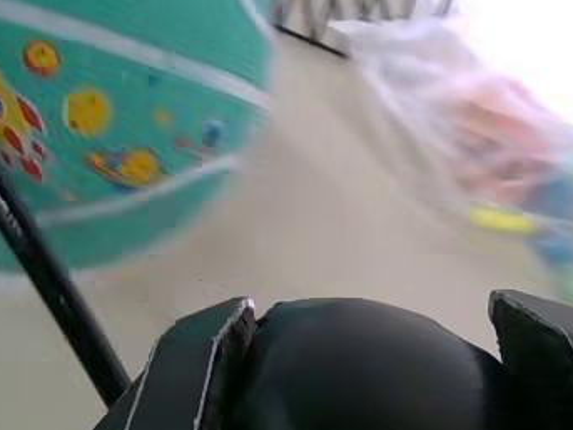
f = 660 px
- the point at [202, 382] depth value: 6.9 centimetres
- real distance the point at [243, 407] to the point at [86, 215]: 13.3 centimetres
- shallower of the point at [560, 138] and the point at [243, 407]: the point at [243, 407]
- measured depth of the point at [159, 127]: 19.6 centimetres
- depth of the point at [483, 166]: 48.5 centimetres
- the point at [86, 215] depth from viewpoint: 19.3 centimetres
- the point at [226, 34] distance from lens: 20.3 centimetres
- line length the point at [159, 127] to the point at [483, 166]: 34.2 centimetres
